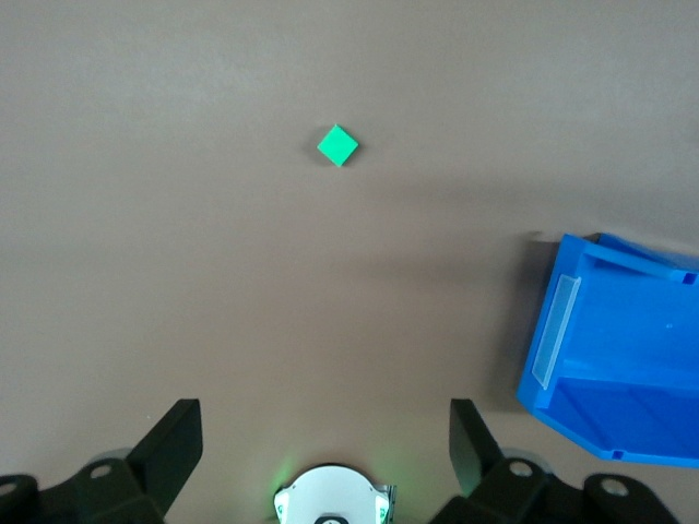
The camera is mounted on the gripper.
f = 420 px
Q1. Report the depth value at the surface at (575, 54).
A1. Somewhere near 48.4 cm.

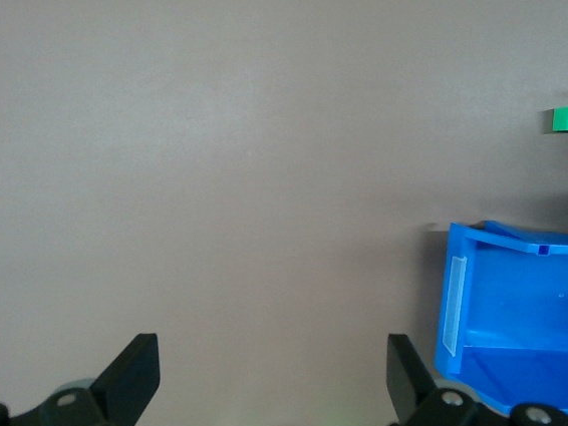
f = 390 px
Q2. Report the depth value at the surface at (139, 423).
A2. Somewhere near 71.9 cm.

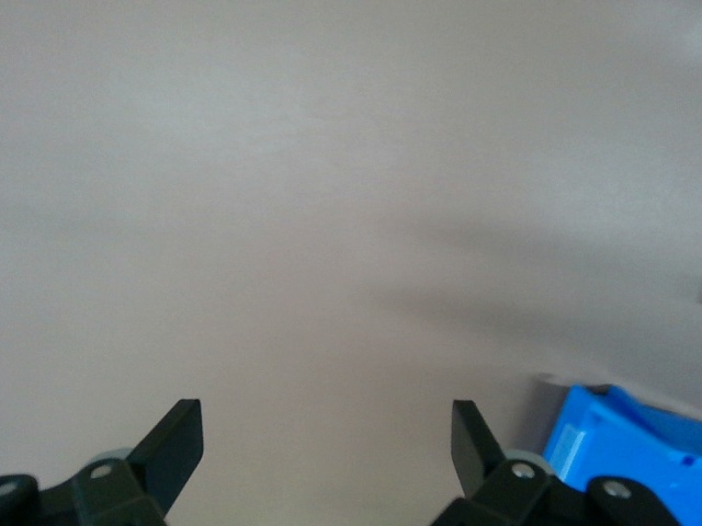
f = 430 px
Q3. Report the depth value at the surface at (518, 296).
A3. Somewhere near 56.7 cm.

